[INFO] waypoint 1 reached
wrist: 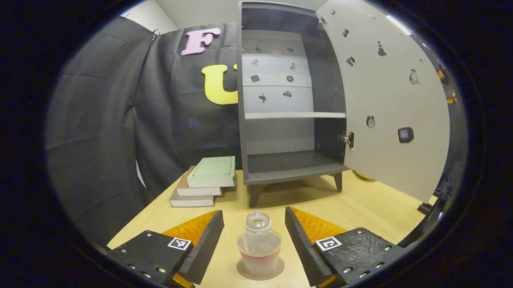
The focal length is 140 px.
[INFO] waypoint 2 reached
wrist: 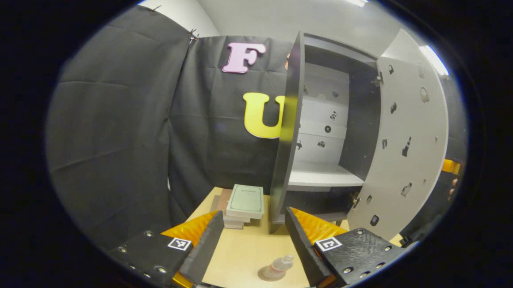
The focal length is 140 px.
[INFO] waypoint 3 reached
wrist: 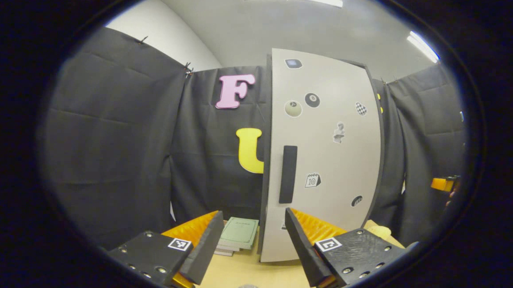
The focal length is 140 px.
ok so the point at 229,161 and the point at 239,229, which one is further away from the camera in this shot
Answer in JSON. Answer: {"result": "point at 229,161"}
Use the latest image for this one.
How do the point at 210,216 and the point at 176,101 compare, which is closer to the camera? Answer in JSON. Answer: {"result": "point at 210,216"}
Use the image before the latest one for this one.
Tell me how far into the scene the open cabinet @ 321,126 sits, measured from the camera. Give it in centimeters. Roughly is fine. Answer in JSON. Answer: {"result_cm": 67}
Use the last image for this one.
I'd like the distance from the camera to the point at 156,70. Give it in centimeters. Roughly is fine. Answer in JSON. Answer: {"result_cm": 75}
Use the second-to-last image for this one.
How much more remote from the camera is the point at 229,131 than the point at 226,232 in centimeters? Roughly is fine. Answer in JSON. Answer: {"result_cm": 34}
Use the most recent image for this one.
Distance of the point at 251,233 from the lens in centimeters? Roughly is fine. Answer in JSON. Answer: {"result_cm": 56}
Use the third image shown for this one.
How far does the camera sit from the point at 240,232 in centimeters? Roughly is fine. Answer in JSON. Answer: {"result_cm": 56}
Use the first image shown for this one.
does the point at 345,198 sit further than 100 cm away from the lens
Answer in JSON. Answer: {"result": false}
